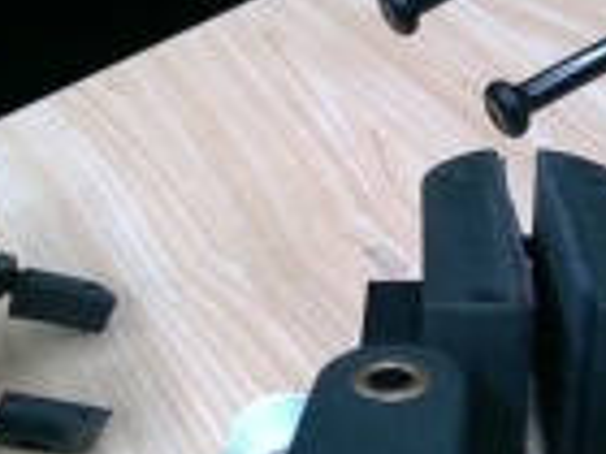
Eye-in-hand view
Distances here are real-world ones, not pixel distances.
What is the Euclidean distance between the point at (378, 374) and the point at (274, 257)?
~355 millimetres.
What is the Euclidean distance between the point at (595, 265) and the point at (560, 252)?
~7 millimetres.
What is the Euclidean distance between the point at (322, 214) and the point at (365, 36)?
~134 millimetres.
